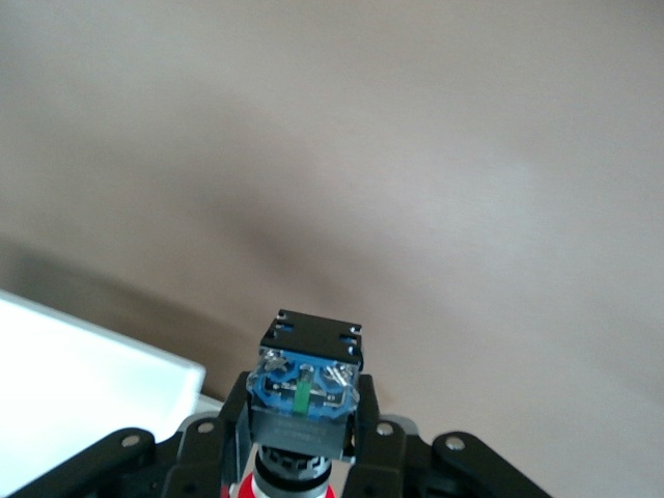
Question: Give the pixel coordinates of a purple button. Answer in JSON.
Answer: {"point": null}

Question: Identify whichever of the red button and the surface at 133,49 lies farther from the camera. Answer in JSON.
Answer: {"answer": "surface at 133,49"}

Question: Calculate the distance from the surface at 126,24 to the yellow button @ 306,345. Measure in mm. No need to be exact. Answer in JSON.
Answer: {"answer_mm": null}

Question: What is the true 3D distance from the surface at 261,380 to the surface at 88,37 (mm)? No need to be exact. Answer in JSON.
Answer: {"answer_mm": 413}

